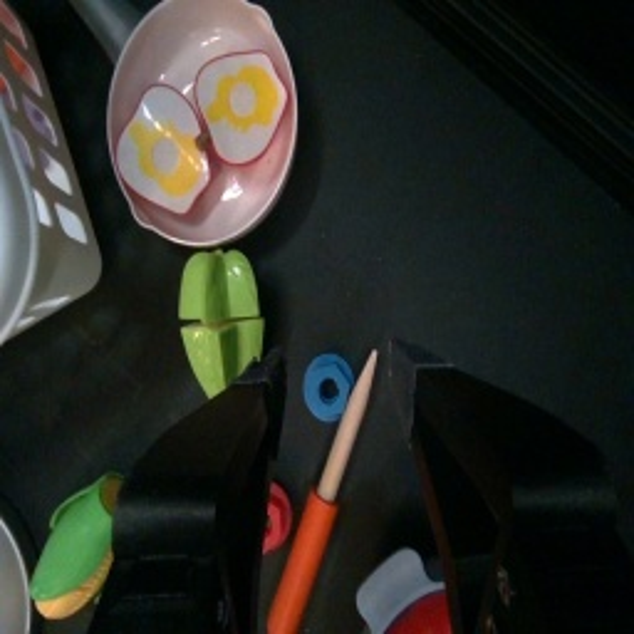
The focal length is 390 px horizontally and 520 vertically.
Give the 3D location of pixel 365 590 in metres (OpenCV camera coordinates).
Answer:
(0.026, 0.110, 0.209)

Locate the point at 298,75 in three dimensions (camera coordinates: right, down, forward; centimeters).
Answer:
(-1.2, -12.3, 26.2)

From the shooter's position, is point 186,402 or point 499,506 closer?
point 499,506

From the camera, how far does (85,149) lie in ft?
0.901

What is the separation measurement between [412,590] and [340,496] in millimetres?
63

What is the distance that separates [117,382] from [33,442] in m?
0.071

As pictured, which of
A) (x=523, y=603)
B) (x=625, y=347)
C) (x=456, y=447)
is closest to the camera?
(x=523, y=603)

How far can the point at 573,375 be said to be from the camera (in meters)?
0.239

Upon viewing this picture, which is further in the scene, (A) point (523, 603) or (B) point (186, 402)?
(B) point (186, 402)

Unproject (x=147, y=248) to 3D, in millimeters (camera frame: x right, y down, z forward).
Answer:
(-117, -36, 268)

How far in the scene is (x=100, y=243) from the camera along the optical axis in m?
0.271

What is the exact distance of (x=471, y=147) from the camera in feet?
0.819

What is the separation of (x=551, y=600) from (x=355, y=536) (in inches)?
7.85

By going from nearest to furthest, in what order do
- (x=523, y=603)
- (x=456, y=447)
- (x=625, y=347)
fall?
(x=523, y=603)
(x=456, y=447)
(x=625, y=347)

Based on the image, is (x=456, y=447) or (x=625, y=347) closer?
(x=456, y=447)

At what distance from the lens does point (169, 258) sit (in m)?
0.266

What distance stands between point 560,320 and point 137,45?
11.78 inches

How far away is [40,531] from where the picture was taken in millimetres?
268

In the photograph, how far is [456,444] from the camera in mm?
91

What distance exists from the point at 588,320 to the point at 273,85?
8.84 inches

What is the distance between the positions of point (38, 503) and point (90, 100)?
0.217 m

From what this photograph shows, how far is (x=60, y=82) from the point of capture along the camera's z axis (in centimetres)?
27.8

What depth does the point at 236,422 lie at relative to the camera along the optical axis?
9.3cm
